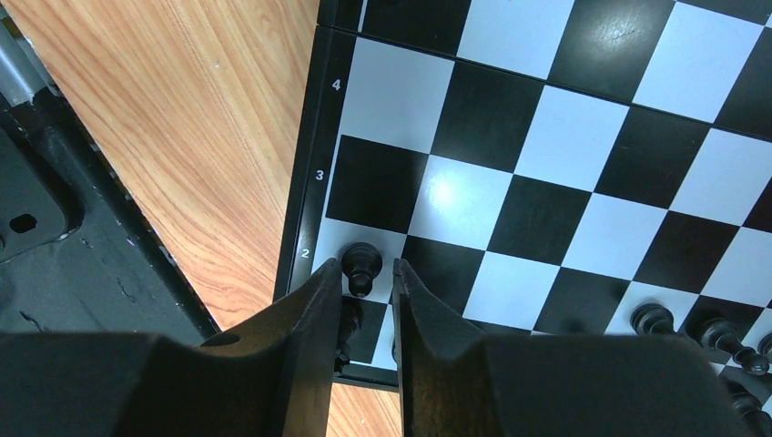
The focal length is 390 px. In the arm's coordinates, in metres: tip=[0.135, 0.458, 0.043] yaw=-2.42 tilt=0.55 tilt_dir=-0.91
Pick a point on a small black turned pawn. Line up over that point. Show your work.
Small black turned pawn: at (361, 264)
Going straight down, the gripper lands at: (366, 267)
Error right in the image: about -0.002 m
Error up in the image: about 0.003 m
Image right, in the arm's axes = (cos(yaw), sin(yaw)) = (cos(-2.42), sin(-2.42)) = (-0.751, -0.661)
Image up, in the arm's axes = (-sin(yaw), cos(yaw)) = (0.661, -0.751)
Move = error right * image right + error up * image up = -0.002 * (-0.751, -0.661) + 0.003 * (0.661, -0.751) = (0.003, -0.001) m
New position = tip + move = (0.135, 0.458) + (0.003, -0.001) = (0.138, 0.457) m
Distance to move = sqrt(0.003^2 + (-0.001)^2) = 0.003 m
Lined up to begin with (within 0.02 m)? 0.003 < 0.02, so yes
